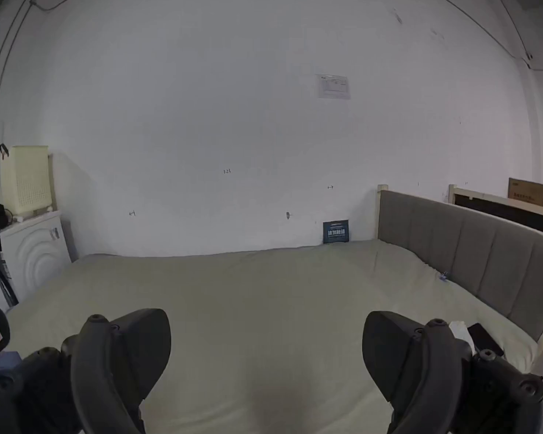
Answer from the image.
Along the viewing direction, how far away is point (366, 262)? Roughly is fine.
Roughly 91cm.
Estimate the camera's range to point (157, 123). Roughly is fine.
It's roughly 104cm from the lens.
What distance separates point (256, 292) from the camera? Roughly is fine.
Depth: 76cm.
